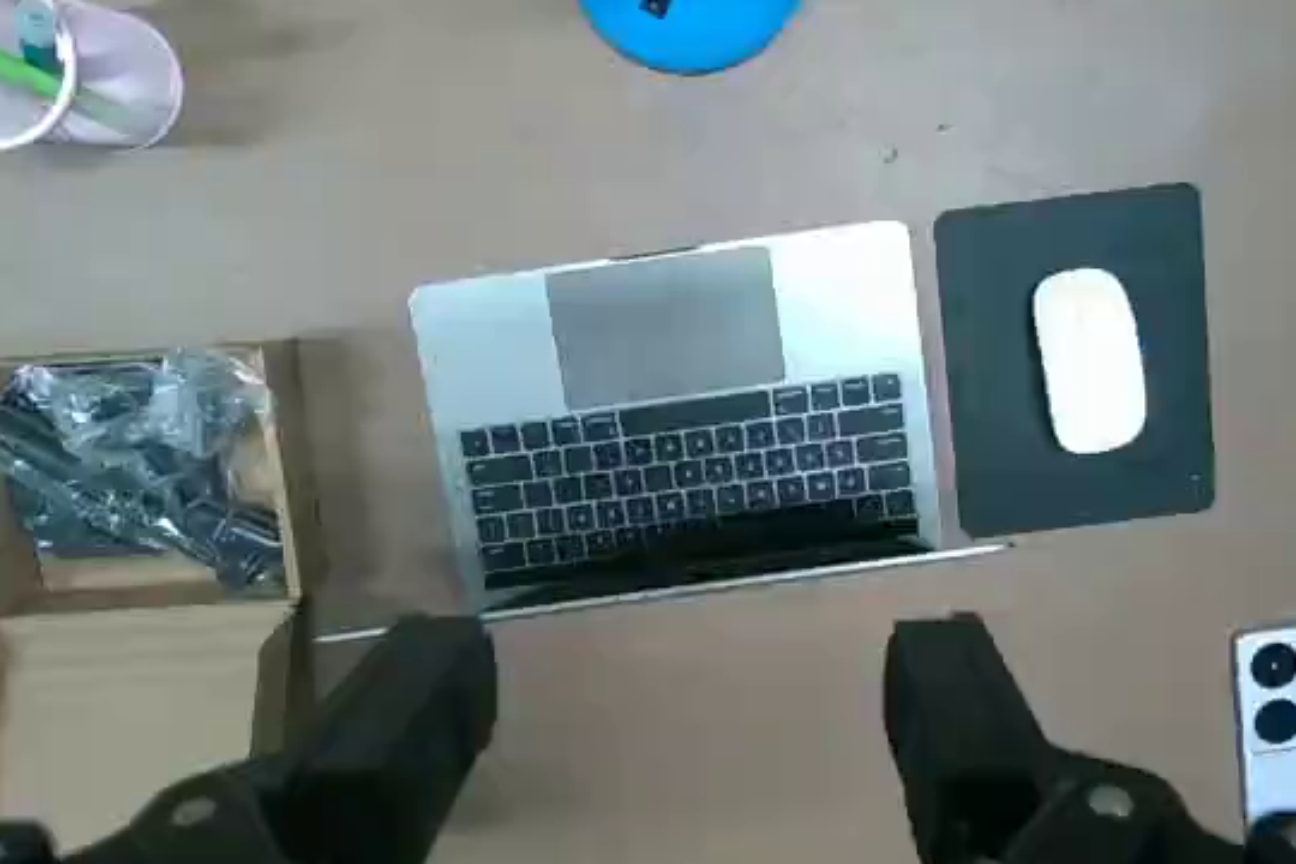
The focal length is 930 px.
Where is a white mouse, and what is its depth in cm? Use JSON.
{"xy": [1083, 313], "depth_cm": 55.0}
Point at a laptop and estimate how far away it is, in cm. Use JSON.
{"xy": [692, 418], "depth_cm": 57.5}
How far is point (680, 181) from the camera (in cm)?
56.0
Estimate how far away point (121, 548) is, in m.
0.58
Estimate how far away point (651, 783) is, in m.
0.61
